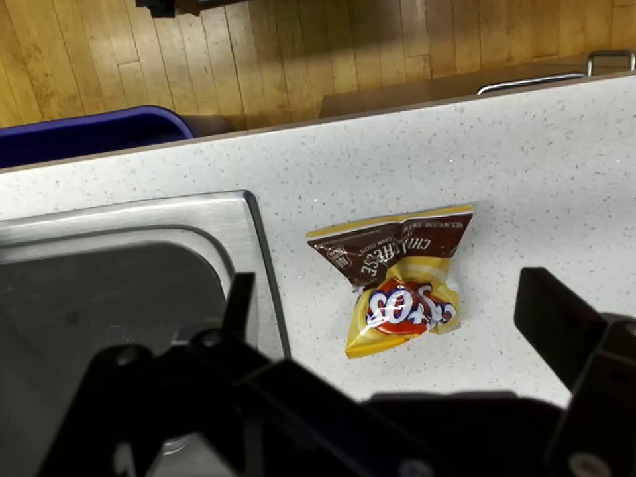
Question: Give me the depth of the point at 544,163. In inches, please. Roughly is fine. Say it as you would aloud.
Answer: Fifteen inches

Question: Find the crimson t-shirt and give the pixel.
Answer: Not found

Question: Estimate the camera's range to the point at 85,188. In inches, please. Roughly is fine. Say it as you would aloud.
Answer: Sixteen inches

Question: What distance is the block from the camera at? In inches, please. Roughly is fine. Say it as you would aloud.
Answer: Block not found

